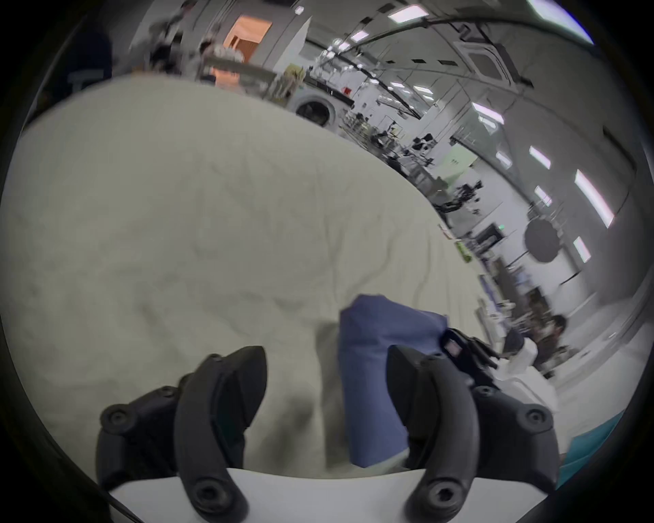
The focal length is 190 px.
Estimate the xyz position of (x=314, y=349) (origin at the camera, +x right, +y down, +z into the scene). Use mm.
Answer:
(-11, 80, 164)

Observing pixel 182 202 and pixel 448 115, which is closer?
pixel 182 202

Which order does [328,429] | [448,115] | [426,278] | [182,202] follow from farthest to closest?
[448,115]
[426,278]
[182,202]
[328,429]

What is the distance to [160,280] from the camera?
0.113 meters

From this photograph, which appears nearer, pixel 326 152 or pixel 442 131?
pixel 326 152

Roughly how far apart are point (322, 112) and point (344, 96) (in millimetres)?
308

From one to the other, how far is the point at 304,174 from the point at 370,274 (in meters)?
0.221

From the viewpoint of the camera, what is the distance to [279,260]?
19.4 centimetres

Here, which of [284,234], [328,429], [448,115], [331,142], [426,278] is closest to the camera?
[328,429]

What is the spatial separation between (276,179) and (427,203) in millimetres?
1144

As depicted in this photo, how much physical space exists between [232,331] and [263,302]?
3.8 centimetres

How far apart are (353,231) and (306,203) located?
89 millimetres

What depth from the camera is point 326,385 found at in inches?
5.92

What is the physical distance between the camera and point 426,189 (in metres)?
5.321

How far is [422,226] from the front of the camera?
1.988 feet

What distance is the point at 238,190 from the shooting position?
21.7 cm

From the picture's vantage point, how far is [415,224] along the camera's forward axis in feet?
1.870

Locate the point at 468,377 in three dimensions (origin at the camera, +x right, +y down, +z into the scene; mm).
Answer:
(188, 154, 182)

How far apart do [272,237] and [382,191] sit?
474 millimetres

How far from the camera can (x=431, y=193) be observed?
16.461 ft

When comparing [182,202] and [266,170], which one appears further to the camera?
[266,170]

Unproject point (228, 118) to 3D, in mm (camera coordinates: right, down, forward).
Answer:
(-238, -344, 338)

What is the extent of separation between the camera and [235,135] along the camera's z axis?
11.83 inches
